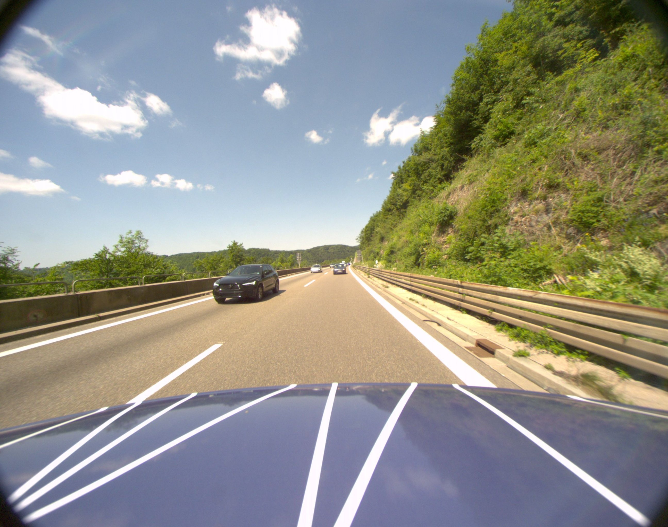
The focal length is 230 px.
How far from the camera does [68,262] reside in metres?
16.2

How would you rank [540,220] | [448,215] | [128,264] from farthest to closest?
[128,264]
[448,215]
[540,220]

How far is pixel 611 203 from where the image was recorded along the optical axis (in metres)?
5.66

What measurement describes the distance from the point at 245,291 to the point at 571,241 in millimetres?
10492

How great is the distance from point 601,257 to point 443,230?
9.16m

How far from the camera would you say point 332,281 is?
20152 mm

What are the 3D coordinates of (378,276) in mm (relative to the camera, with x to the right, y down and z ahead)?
(3425, 841, 18494)

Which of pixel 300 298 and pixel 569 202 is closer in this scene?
pixel 569 202

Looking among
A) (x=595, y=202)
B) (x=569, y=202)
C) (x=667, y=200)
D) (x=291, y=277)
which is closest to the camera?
(x=667, y=200)

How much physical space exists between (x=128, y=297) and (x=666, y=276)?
14.4 metres

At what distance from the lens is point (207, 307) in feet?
32.1

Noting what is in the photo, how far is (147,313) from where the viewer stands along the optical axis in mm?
8708

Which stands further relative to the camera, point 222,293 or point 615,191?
point 222,293

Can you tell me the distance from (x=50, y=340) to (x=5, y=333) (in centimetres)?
87

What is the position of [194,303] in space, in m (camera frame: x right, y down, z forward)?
(-6.52, 1.73, 10.84)

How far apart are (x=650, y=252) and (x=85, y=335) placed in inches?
501

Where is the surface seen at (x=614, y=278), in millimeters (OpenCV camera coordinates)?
(5598, 246, 4705)

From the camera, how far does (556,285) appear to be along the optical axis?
560 cm

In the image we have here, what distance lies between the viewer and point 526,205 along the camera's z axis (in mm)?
7945

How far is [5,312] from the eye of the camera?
5.58m

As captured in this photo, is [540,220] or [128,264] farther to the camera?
[128,264]

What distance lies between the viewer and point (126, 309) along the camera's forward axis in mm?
8663

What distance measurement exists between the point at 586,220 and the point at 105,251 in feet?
77.5
